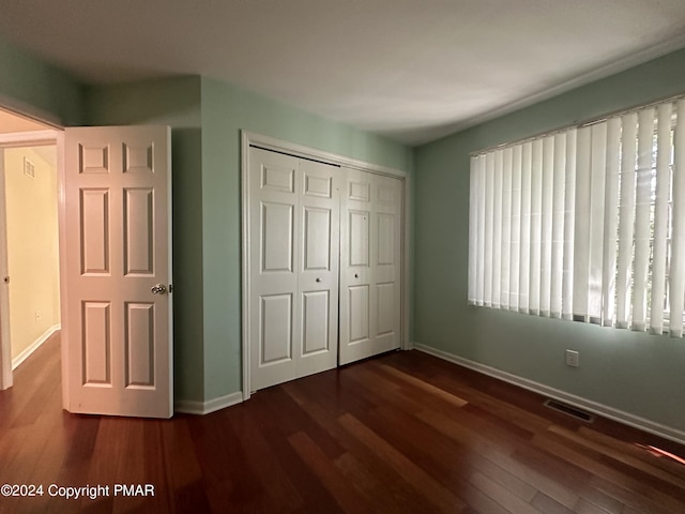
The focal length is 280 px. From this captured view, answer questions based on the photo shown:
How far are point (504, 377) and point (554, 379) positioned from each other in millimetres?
406

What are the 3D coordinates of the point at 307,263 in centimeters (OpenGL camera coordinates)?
(-32, -6, -261)

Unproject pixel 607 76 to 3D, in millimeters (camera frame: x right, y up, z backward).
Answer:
(1836, 1250, -1958)

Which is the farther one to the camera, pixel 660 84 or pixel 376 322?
pixel 376 322

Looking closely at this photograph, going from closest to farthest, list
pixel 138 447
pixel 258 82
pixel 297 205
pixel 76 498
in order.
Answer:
pixel 76 498 → pixel 138 447 → pixel 258 82 → pixel 297 205

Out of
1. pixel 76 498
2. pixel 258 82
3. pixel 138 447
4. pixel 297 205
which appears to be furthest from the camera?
pixel 297 205

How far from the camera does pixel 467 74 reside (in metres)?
1.97

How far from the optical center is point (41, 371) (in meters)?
2.70

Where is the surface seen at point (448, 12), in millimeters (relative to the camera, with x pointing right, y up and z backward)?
(539, 1238, -1430)

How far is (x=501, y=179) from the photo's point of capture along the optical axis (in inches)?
101

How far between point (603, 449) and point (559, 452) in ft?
0.93

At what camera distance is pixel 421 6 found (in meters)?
1.40

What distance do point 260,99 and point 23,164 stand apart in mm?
2934

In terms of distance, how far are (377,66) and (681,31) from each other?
5.48 feet

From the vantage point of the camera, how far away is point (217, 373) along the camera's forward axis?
6.85 ft

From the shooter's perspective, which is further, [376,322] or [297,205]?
[376,322]

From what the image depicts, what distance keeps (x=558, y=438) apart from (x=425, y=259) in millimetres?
1932

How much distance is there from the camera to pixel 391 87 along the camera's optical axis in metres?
2.13

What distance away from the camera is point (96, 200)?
1.94m

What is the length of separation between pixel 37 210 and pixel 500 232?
513 centimetres

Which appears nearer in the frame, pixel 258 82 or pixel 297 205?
pixel 258 82

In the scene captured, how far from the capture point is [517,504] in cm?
131

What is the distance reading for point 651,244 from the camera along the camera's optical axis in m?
1.79
